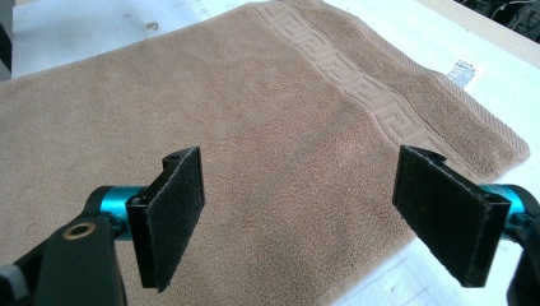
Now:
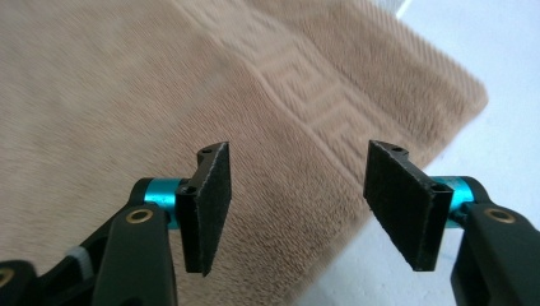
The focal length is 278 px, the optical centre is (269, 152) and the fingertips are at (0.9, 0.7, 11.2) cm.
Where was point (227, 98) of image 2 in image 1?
[355, 127]
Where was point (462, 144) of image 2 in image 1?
[510, 179]
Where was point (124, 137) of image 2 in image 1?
[286, 143]
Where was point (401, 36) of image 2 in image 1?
[470, 105]
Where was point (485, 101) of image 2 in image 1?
[528, 155]
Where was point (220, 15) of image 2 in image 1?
[342, 74]
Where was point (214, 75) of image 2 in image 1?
[343, 112]
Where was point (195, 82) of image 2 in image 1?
[329, 114]
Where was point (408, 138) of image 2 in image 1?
[471, 169]
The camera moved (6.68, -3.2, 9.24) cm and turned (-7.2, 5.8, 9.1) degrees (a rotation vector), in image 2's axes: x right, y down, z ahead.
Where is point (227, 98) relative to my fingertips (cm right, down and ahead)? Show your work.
In image 1: (355, 127)
Lens distortion: small
With the camera's turn undone = (355, 127) rotated by (7.2, -5.8, -9.1) degrees = (319, 81)
Parallax in x = 319 − 227 = 92 px
Pixels from centre = 319 − 269 = 50 px
Depth = (focal length × move right − pixels from centre × move ahead) ÷ parallax = (278 × 6.68 − 50 × 9.24) ÷ 92 = (1857.04 − 462) ÷ 92 = 1395.04 ÷ 92 = 15.2 cm
Right of the camera = (x − centre x) × depth ÷ focal length = (227 − 269) × 15.2 ÷ 278 = -2.3 cm
Down from the camera = (y − centre y) × depth ÷ focal length = (98 − 152) × 15.2 ÷ 278 = -3.0 cm
Offset = (right, down, depth) − fingertips = (-2.3, -3.0, 15.2) − (0.9, 0.7, 11.2) = (-3.2, -3.7, 4.0) cm
Between the fingers? no
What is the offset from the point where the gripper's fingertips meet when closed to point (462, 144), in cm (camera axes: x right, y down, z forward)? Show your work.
In image 1: (510, 179)
Lens distortion: small
With the camera's turn undone = (510, 179) rotated by (7.2, -5.8, -9.1) degrees = (464, 110)
Parallax in y = 110 − 144 = -34 px
Pixels from centre = 110 − 152 = -42 px
Depth = (focal length × move down − pixels from centre × move ahead) ÷ parallax = (278 × (-3.2) − (-42) × 9.24) ÷ (-34) = (-889.6 − (-388.08)) ÷ (-34) = -501.52 ÷ (-34) = 14.8 cm
Right of the camera = (x − centre x) × depth ÷ focal length = (462 − 269) × 14.8 ÷ 278 = 10.3 cm
Down from the camera = (y − centre y) × depth ÷ focal length = (144 − 152) × 14.8 ÷ 278 = -0.4 cm
Offset = (right, down, depth) − fingertips = (10.3, -0.4, 14.8) − (0.9, 0.7, 11.2) = (9.4, -1.1, 3.6) cm
Between the fingers? no
